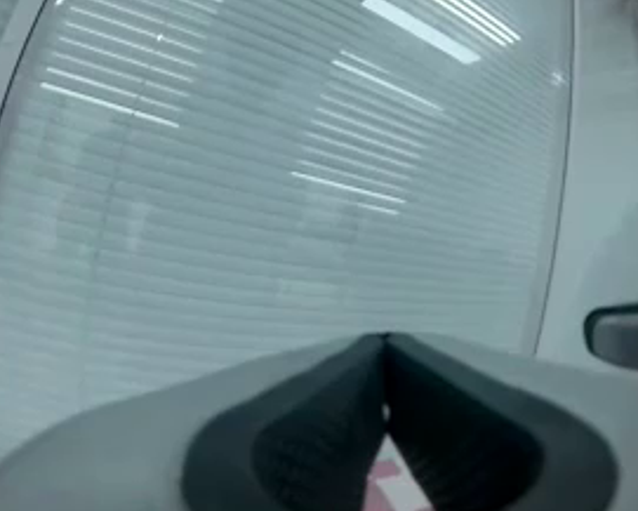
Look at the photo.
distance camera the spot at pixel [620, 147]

About 975 millimeters.

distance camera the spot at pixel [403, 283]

About 638 millimeters.

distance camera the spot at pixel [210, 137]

About 457 millimeters.

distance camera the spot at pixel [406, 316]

About 654 millimeters.

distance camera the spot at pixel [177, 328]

About 492 millimeters.

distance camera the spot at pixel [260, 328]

About 540 millimeters.

